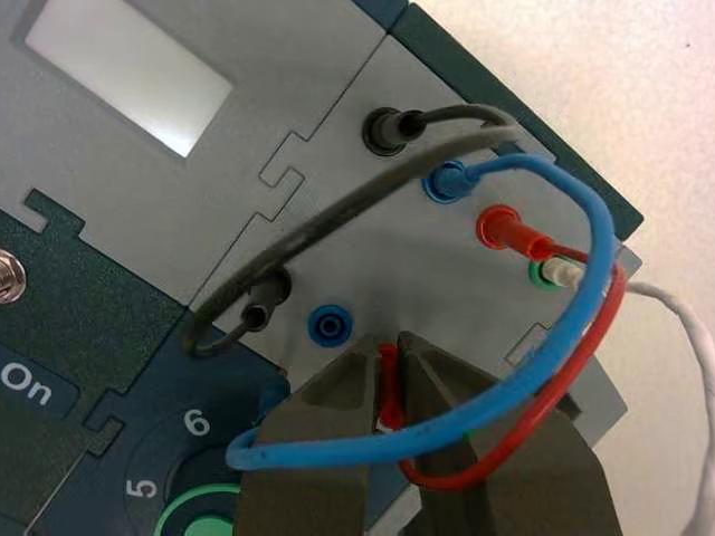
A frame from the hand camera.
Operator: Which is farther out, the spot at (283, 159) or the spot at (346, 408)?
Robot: spot at (283, 159)
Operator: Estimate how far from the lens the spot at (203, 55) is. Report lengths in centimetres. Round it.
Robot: 13
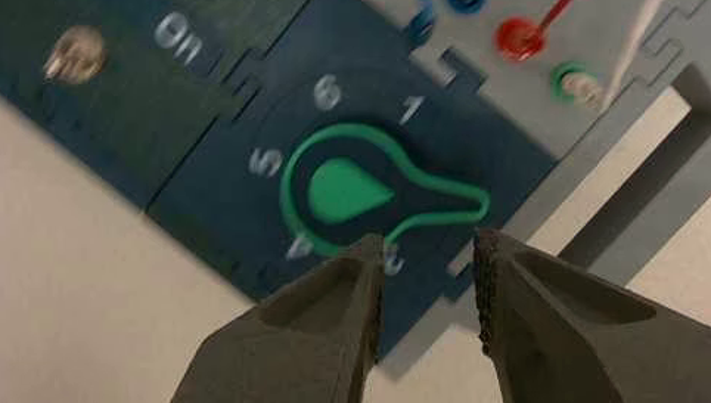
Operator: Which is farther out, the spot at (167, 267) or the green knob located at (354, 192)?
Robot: spot at (167, 267)
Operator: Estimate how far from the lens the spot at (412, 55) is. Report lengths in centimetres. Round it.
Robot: 20
